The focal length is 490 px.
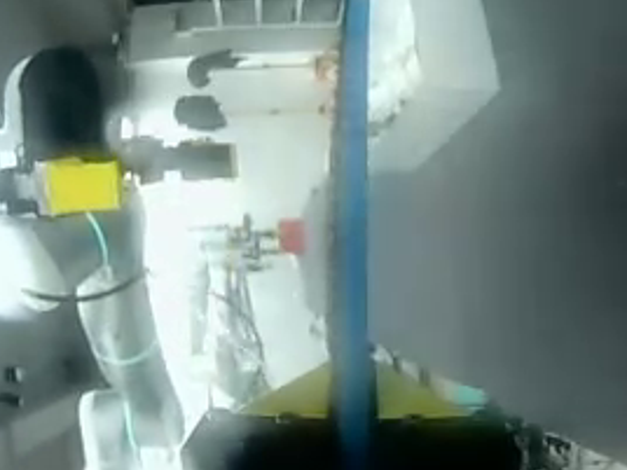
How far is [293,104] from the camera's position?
517.0cm

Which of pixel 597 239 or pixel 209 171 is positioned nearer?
pixel 209 171

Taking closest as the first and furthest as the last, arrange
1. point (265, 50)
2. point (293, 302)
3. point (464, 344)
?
point (464, 344), point (293, 302), point (265, 50)

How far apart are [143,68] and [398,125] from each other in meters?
5.162

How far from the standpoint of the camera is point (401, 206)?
3.297 ft

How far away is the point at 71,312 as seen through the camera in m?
4.606

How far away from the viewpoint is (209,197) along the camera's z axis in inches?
196.75

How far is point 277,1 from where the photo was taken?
5051 mm

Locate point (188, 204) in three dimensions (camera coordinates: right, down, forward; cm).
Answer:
(-129.0, -29.7, 497.5)

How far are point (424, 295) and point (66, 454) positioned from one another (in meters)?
4.446

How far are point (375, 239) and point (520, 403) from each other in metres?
0.767

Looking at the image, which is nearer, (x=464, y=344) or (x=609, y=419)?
(x=609, y=419)

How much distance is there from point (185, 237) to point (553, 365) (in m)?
1.566

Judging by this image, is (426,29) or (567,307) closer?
(567,307)

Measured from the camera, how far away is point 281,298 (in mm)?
4675

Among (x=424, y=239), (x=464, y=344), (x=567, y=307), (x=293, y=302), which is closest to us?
(x=567, y=307)

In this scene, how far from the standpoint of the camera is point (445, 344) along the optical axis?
79.4 centimetres

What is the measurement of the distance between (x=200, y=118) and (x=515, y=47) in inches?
181.55

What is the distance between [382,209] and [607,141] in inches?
32.66

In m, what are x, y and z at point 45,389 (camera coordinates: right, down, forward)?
(-2.461, 1.454, 3.905)

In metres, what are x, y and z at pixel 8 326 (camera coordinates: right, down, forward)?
(-2.485, 0.792, 3.427)

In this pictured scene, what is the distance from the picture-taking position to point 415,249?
0.927m

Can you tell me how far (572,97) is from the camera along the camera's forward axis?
0.386 meters
